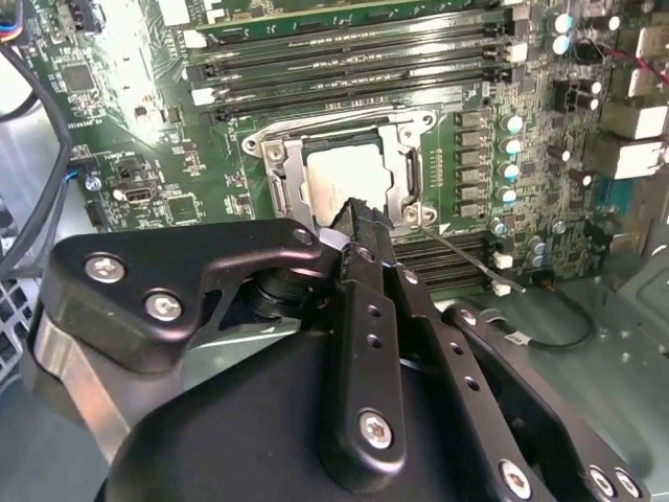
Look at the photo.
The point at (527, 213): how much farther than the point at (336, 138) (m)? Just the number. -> 0.033
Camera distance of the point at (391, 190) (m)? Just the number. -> 0.228
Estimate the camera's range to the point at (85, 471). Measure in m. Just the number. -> 0.203
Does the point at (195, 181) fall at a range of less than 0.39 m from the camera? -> yes
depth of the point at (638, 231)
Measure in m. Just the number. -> 0.233
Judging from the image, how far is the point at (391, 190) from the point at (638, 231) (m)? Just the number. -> 0.143
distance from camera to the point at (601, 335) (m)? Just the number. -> 0.229
